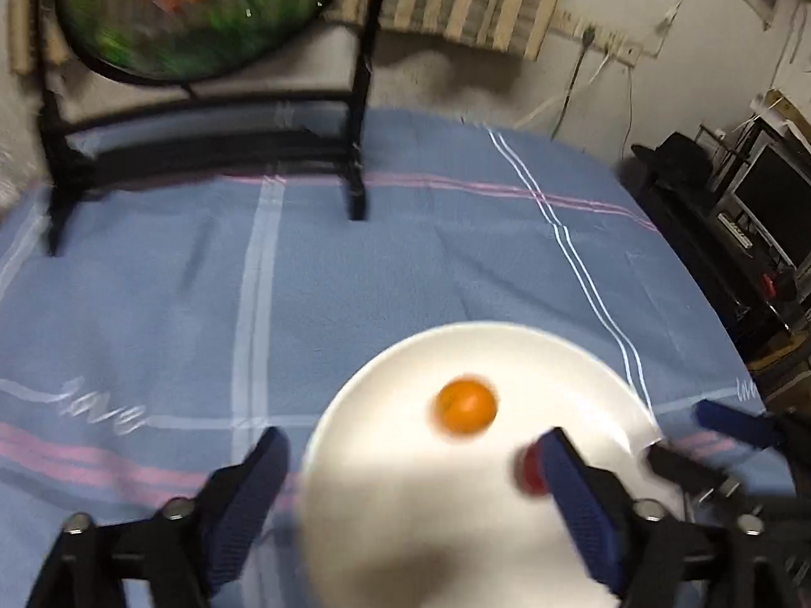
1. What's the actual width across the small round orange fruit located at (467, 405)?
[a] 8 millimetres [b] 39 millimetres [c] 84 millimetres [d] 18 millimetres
b
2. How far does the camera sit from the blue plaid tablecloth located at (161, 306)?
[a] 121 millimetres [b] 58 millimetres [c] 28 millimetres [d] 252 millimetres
d
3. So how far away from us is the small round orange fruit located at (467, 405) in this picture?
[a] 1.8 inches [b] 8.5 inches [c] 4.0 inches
b
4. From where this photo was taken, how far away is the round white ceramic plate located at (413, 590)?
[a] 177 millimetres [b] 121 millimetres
a
